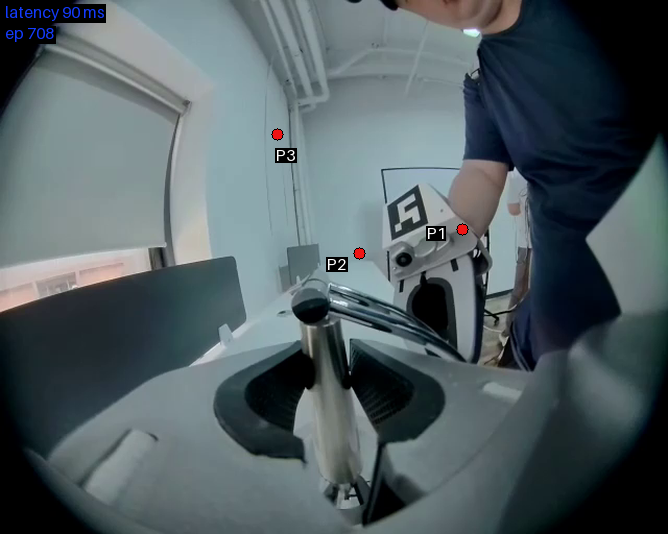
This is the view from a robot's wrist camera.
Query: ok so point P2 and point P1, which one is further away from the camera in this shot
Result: point P2
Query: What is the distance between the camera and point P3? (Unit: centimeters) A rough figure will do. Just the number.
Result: 108
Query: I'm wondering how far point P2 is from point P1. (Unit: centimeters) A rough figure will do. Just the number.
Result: 173
